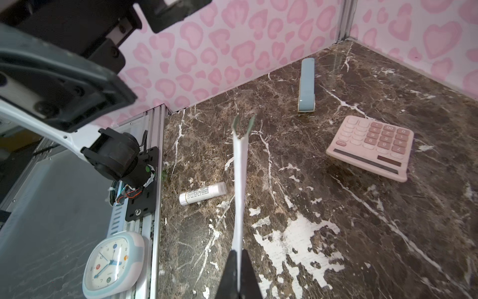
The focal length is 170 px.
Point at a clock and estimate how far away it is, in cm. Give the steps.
Position in the image: (113, 268)
Opposite edges: (86, 265), (142, 265)
Apparent size = 142 - 86 = 56 px
Physical size: about 10.4 cm
Depth = focal length * physical size / apparent size = 170 * 10.4 / 56 = 31.6 cm
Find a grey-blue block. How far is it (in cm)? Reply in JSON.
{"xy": [306, 106], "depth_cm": 41.2}
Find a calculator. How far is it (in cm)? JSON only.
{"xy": [372, 144], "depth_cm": 31.9}
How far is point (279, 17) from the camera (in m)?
0.558
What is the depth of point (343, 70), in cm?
49.7
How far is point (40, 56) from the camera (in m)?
0.065
